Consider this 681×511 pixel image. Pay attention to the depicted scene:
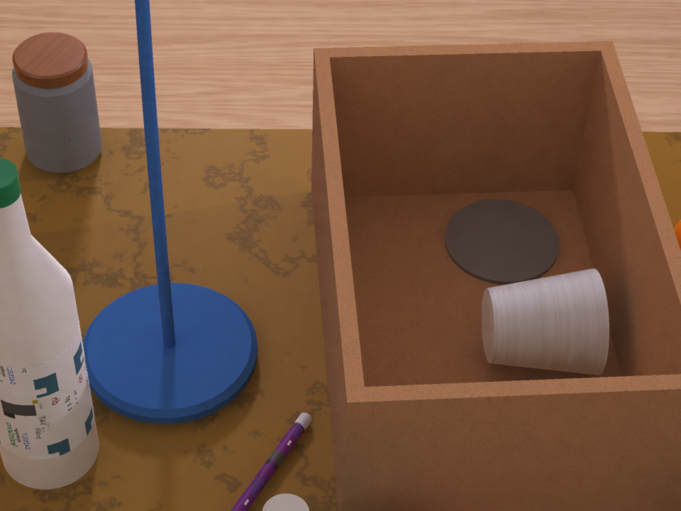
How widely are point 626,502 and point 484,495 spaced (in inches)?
4.37

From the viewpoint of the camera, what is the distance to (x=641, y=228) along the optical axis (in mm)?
1118

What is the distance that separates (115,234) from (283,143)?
19.6 cm

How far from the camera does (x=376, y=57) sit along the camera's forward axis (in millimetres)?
1211

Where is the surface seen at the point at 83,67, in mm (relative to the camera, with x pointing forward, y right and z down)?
(1277, -231, -169)

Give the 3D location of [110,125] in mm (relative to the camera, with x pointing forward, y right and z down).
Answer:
(2299, -373, -210)

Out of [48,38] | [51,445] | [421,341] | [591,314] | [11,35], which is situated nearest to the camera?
[51,445]

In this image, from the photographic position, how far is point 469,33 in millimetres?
2491

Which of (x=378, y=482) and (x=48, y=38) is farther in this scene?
(x=48, y=38)

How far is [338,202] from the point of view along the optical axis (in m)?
1.087

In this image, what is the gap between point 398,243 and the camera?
1290 mm

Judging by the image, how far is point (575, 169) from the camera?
1325 mm

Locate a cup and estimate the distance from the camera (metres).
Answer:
[548, 323], 1.134 metres

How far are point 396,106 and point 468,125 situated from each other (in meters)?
0.071

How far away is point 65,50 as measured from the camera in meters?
1.284

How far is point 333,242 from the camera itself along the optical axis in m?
1.058

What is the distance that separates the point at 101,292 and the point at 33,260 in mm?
289

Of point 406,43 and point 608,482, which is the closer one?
point 608,482
